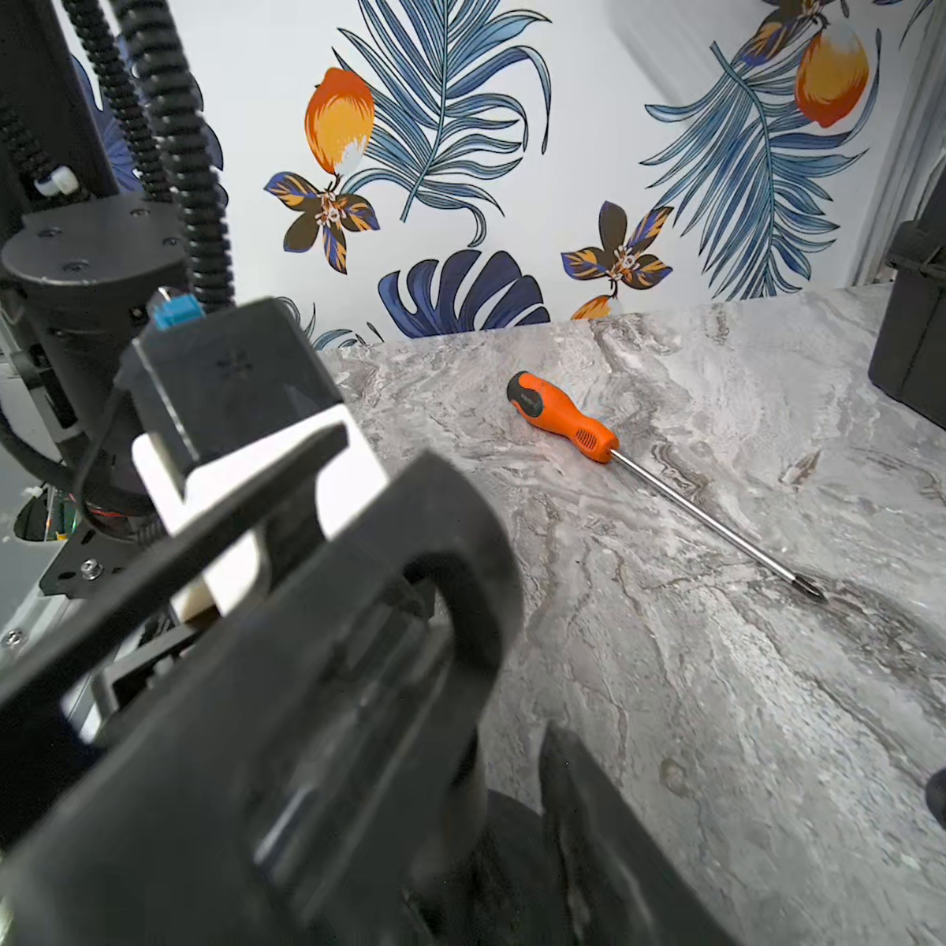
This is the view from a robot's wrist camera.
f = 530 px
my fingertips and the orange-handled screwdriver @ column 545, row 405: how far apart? Distance is 0.354 m.
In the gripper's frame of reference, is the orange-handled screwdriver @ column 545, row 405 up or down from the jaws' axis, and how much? It's 0.063 m down in the gripper's frame.
